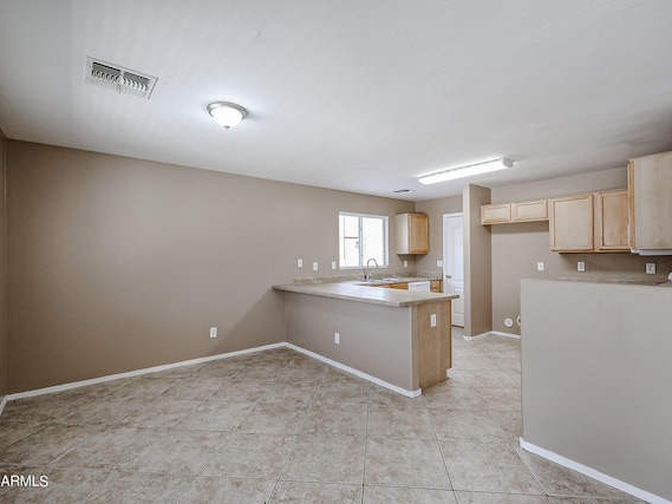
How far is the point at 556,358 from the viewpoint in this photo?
6.69 feet

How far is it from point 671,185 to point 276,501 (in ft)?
12.4

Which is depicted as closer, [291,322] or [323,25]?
[323,25]

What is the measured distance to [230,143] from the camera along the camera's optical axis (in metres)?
3.32

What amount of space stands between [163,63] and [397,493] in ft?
9.16

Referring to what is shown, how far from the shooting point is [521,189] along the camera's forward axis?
200 inches

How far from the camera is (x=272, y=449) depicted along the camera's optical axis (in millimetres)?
2285

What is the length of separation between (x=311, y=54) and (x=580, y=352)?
234 cm

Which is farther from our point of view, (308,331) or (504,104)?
(308,331)

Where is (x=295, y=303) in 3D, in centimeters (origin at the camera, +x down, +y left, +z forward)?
(74, 57, 473)

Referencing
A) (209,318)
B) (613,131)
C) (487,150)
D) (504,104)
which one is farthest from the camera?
(209,318)

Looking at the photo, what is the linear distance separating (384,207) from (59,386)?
17.1ft

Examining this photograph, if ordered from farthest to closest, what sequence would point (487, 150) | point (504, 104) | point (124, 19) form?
point (487, 150) → point (504, 104) → point (124, 19)

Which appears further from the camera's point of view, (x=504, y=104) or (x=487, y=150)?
(x=487, y=150)

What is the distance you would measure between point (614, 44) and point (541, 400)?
6.92 ft

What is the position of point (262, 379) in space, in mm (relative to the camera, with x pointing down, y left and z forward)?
(1381, 789, 3578)

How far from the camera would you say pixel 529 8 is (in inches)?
58.4

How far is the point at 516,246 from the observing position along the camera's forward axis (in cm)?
519

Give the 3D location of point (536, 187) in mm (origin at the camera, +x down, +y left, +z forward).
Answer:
(-980, -3037, 4921)

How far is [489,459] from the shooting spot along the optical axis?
2110 millimetres

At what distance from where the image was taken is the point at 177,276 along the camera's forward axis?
13.3 feet

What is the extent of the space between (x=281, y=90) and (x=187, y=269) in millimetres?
2713

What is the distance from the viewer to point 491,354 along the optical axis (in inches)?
170
